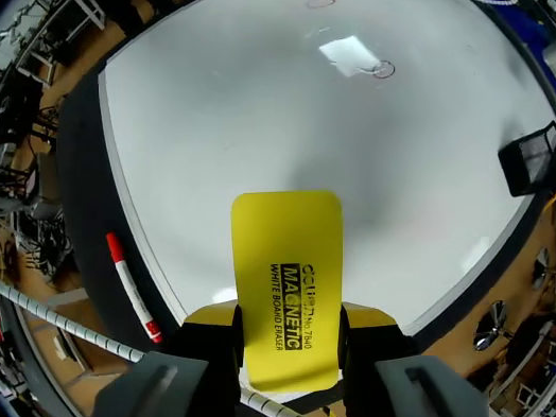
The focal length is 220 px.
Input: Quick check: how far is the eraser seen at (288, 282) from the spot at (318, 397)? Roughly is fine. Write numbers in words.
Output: Twenty-two centimetres
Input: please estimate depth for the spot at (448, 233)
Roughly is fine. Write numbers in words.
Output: Nineteen centimetres
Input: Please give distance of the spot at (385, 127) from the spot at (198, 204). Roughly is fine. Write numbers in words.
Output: Twenty-one centimetres
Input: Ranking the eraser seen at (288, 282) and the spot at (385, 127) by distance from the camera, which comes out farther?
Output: The spot at (385, 127)
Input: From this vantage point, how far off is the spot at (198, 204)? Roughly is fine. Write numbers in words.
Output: Twenty-one centimetres
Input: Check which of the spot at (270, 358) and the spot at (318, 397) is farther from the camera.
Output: The spot at (318, 397)
